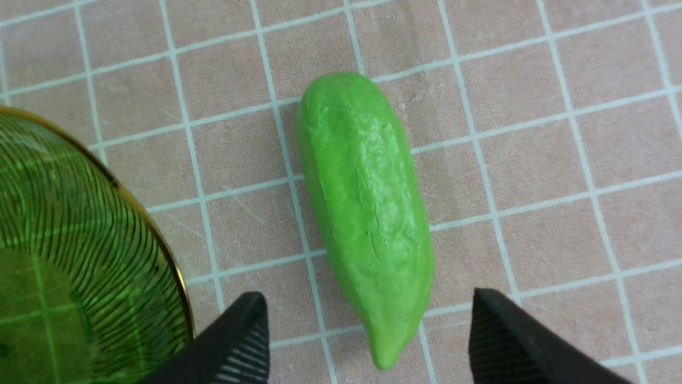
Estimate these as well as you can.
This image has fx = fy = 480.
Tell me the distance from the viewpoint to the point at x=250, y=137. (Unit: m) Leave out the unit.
0.259
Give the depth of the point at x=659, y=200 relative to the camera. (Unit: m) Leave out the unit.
0.240
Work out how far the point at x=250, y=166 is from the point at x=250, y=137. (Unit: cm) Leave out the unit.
1.6
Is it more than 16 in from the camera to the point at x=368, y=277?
no
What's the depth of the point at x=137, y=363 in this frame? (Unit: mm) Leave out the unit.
250
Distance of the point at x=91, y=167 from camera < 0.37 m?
yes
